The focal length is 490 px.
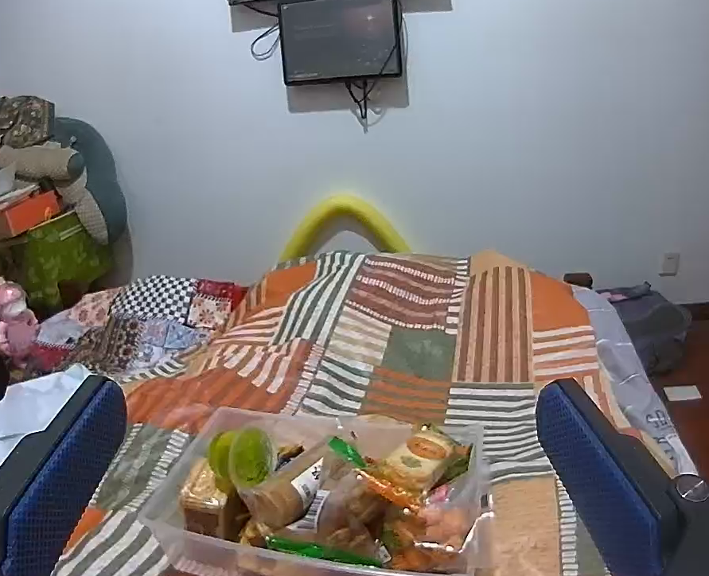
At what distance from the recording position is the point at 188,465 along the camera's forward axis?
399mm

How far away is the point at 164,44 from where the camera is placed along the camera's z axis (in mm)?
1569

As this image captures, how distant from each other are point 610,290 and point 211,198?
5.055ft

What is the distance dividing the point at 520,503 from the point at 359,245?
4.658 feet

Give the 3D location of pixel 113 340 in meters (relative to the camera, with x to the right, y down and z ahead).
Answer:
(-0.600, 0.139, 1.125)

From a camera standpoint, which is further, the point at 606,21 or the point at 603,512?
the point at 606,21

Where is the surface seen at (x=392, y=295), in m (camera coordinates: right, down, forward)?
(0.067, 0.013, 0.860)

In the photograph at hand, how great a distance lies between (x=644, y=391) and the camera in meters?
0.651

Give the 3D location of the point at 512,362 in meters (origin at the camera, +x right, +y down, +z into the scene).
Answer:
(0.242, 0.116, 0.725)

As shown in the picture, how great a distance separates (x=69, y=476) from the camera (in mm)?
77

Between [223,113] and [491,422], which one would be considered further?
[223,113]

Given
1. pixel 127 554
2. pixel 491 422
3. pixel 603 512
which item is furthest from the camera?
pixel 491 422

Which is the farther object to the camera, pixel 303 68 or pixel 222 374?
pixel 303 68

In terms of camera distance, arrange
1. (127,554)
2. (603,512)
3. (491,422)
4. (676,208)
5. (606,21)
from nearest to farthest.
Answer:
(603,512) < (127,554) < (491,422) < (606,21) < (676,208)

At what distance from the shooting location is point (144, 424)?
0.521 meters

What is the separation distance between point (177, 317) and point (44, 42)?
4.825 ft

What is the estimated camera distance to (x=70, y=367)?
0.918 metres

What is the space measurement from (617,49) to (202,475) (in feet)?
5.703

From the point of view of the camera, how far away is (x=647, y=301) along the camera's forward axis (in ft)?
4.902

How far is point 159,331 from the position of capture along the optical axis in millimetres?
1146

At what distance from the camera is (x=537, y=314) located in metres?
0.779

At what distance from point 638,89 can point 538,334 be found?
1.241 meters

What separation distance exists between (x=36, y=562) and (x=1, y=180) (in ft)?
6.186
